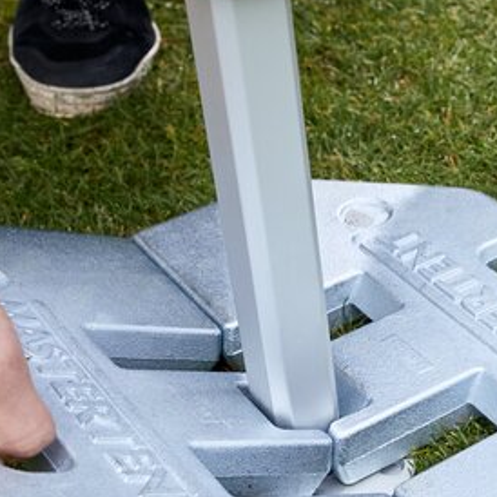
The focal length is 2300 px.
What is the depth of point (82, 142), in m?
1.57
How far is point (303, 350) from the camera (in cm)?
120.2
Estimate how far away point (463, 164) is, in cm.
152.8
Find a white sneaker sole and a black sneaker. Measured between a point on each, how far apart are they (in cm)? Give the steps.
White sneaker sole: at (80, 95), depth ≈ 159.8 cm
Black sneaker: at (84, 22), depth ≈ 162.4 cm
Offset across the image ≈ 5.3 cm
Depth offset = 162.4 - 159.8 = 2.6 cm
Total distance = sqrt(offset across the image^2 + depth offset^2) = sqrt(5.3^2 + 2.6^2) = 5.9 cm
